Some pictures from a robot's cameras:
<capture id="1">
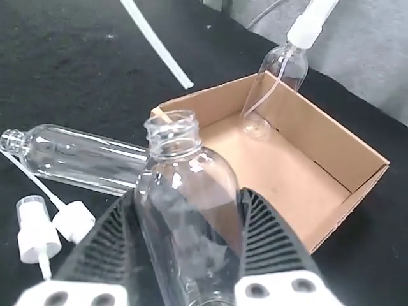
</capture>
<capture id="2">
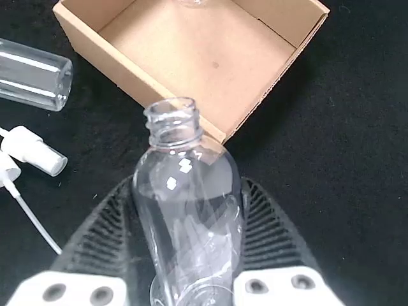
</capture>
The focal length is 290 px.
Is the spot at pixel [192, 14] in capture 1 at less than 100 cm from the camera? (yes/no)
Yes
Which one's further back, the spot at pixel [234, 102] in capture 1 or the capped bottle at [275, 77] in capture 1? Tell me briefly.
The spot at pixel [234, 102] in capture 1 sits farther back.
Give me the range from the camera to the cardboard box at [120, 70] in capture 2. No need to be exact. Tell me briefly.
Close to 21 cm.
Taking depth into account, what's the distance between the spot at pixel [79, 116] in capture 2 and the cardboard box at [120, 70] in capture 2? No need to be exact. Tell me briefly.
It's about 6 cm.
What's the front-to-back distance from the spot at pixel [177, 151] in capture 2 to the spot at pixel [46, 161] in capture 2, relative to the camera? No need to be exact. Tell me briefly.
Depth difference is 10 cm.
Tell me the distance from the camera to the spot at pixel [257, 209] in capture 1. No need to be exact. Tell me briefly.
About 11 cm.
